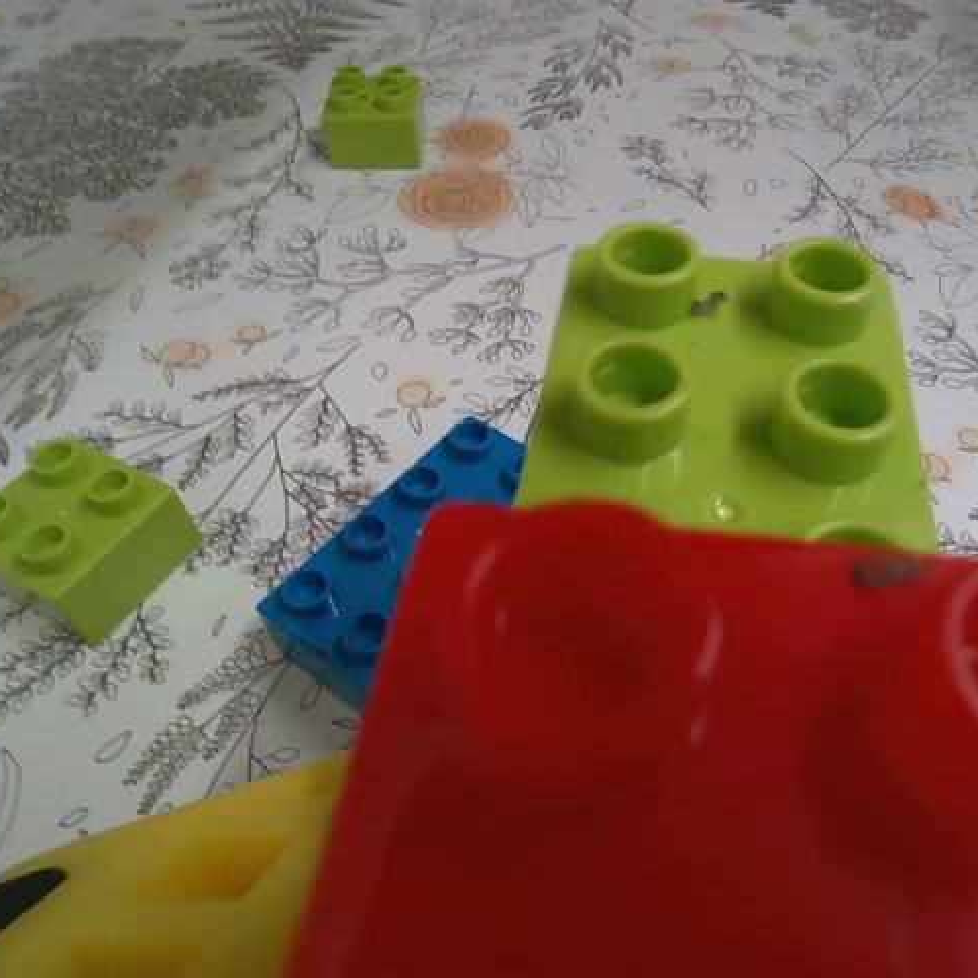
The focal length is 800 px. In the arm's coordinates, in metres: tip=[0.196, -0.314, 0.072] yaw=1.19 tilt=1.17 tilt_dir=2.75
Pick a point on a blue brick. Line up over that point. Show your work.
Blue brick: pixel (329, 616)
Going straight down, the gripper lands at: (615, 780)
Offset right in the picture: about -0.052 m
Offset up in the picture: about 0.045 m
Picture right, in the arm's axes = (cos(yaw), sin(yaw)) = (cos(1.19), sin(1.19)) = (0.372, 0.928)
Picture up, in the arm's axes = (-sin(yaw), cos(yaw)) = (-0.928, 0.372)
Move = offset right * picture right + offset up * picture up = -0.052 * (0.372, 0.928) + 0.045 * (-0.928, 0.372) = (-0.061, -0.032) m
Target = tip + move = (0.196, -0.314) + (-0.061, -0.032) = (0.135, -0.346) m
Length of the move = sqrt((-0.061)^2 + (-0.032)^2) = 0.069 m
Lined up before the move (within 0.02 m)? 0.069 >= 0.02, so no
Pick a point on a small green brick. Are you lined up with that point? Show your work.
Small green brick: pixel (84, 534)
Going straight down, the gripper lands at: (615, 780)
Offset right in the picture: about -0.106 m
Offset up in the picture: about 0.062 m
Picture right, in the arm's axes = (cos(yaw), sin(yaw)) = (cos(1.19), sin(1.19)) = (0.372, 0.928)
Picture up, in the arm's axes = (-sin(yaw), cos(yaw)) = (-0.928, 0.372)
Move = offset right * picture right + offset up * picture up = -0.106 * (0.372, 0.928) + 0.062 * (-0.928, 0.372) = (-0.097, -0.075) m
Target = tip + move = (0.196, -0.314) + (-0.097, -0.075) = (0.099, -0.389) m
Length of the move = sqrt((-0.097)^2 + (-0.075)^2) = 0.123 m
Lined up (within 0.02 m)? 0.123 >= 0.02, so no
